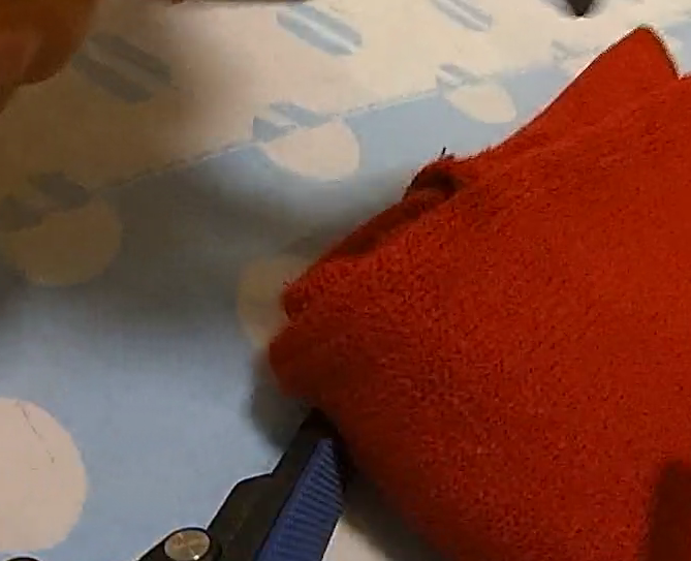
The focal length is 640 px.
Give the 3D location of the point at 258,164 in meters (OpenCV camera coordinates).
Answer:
(-0.022, -0.028, 0.156)

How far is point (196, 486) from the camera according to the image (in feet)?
0.359

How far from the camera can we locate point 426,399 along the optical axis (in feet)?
0.350

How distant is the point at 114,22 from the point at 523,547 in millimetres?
167

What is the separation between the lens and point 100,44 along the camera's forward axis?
16.0 centimetres

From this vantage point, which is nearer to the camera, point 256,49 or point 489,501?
point 489,501

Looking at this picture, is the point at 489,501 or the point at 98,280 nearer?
the point at 489,501

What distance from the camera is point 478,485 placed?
103 millimetres

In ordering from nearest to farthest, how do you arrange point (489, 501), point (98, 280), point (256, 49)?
1. point (489, 501)
2. point (98, 280)
3. point (256, 49)

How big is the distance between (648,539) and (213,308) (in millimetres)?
97

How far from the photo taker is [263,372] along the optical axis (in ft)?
0.413

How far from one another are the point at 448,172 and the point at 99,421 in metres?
0.086

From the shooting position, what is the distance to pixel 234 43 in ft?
0.582

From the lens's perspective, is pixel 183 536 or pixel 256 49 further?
pixel 256 49

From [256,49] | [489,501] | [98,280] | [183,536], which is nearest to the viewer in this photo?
[183,536]

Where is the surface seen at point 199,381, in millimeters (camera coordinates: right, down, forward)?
(-29, 19, 120)

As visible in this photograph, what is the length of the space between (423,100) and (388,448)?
0.392 ft

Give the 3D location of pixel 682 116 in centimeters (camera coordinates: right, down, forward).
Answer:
(11.2, -5.6, 18.9)

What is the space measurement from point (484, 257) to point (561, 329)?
0.021m

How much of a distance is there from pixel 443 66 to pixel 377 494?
144mm

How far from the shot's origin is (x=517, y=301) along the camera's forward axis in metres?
0.120

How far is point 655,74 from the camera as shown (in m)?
0.206

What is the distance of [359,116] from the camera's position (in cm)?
17.8
